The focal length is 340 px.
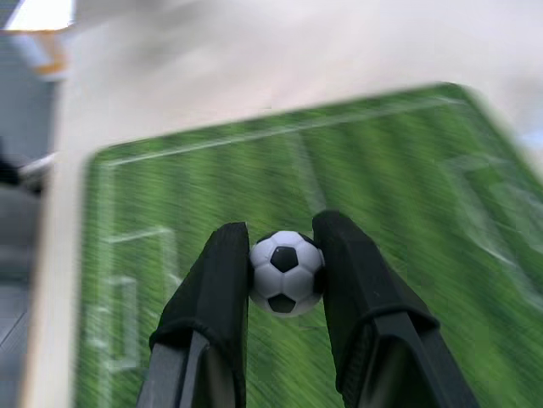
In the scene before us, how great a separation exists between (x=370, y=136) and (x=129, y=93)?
0.16 metres

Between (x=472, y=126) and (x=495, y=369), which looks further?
(x=472, y=126)

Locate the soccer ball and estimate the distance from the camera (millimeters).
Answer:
[286, 273], 82 millimeters

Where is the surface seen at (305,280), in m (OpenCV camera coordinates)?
(0.010, 0.019, 0.082)

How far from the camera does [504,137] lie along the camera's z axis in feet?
0.62

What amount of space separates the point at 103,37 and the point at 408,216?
0.26 m

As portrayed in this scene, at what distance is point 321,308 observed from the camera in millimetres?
141

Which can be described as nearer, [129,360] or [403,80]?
[129,360]

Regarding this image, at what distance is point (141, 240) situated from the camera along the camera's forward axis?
162 mm

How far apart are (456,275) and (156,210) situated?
146 mm

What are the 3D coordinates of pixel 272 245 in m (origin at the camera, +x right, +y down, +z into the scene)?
(0.002, 0.011, 0.087)

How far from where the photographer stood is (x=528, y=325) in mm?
137

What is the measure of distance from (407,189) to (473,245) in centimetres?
4.0

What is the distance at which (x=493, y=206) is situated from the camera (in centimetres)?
16.6

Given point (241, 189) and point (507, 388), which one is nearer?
point (507, 388)

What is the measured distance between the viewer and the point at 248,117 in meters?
0.20

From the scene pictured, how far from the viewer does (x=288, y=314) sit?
0.279 ft

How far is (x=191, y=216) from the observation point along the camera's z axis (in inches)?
6.65
